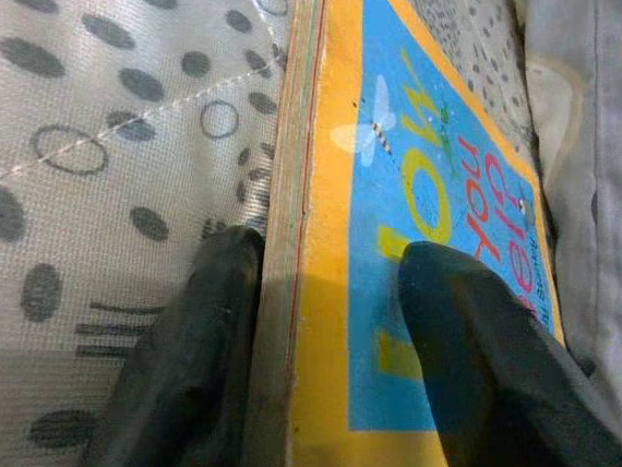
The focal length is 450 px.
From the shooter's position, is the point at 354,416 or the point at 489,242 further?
the point at 489,242

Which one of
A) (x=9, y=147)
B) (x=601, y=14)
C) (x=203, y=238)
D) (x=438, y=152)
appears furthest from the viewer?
(x=601, y=14)

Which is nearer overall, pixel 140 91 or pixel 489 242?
pixel 140 91

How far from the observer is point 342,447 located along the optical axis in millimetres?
86

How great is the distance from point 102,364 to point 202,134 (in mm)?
54

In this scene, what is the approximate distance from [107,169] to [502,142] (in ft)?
0.738

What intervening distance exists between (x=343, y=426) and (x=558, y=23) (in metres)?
0.324

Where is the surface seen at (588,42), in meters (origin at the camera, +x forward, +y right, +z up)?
(0.282, 0.176, 0.122)

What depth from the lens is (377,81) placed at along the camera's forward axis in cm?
13.4

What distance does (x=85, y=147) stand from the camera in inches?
3.28

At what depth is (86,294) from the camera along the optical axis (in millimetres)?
78

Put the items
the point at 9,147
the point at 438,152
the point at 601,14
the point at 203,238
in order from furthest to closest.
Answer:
the point at 601,14
the point at 438,152
the point at 203,238
the point at 9,147

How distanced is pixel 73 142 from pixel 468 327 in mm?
77

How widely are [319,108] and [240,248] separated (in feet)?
0.140

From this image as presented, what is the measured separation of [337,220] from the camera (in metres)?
0.102

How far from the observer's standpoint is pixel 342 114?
0.115m

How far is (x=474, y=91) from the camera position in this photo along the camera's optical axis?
24.6 centimetres

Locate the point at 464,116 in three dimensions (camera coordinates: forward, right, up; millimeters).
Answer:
(194, 67, 51)

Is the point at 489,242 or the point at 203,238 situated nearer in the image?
the point at 203,238

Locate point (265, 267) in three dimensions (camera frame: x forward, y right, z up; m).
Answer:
(0.094, -0.010, -0.007)

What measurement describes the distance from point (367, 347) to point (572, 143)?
0.262m

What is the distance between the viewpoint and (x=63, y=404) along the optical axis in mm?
73

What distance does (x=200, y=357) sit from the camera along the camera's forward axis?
0.209 ft
